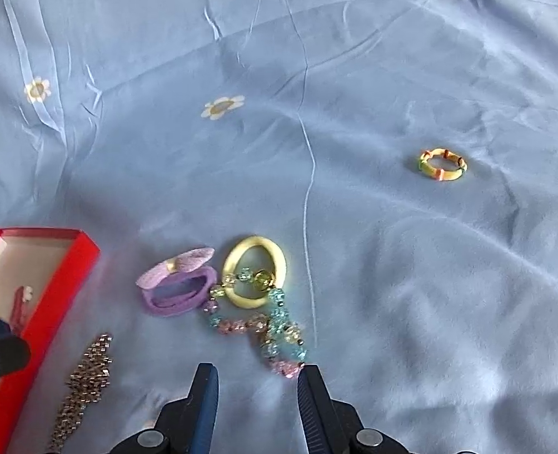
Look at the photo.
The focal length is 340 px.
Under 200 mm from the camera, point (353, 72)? No.
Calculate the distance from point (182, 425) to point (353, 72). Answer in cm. ~30.6 cm
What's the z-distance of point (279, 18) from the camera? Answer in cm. Maybe 33.8 cm.
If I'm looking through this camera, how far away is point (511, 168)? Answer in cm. Looks like 17.5 cm.
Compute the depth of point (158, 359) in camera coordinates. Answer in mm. 169 mm from the camera.
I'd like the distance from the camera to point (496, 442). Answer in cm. Point (496, 442) sits about 9.3 cm away.
